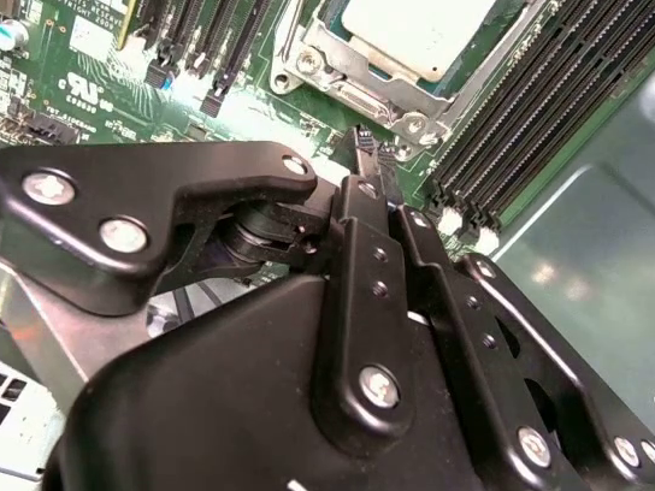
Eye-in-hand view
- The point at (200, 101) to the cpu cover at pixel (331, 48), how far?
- about 4.9 centimetres
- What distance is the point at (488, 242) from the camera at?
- about 20.1 centimetres
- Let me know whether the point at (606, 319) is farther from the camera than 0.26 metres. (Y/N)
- N
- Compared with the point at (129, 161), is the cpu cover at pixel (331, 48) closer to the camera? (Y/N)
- N
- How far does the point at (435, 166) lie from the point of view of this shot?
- about 20.1 centimetres
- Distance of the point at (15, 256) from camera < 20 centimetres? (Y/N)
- Y
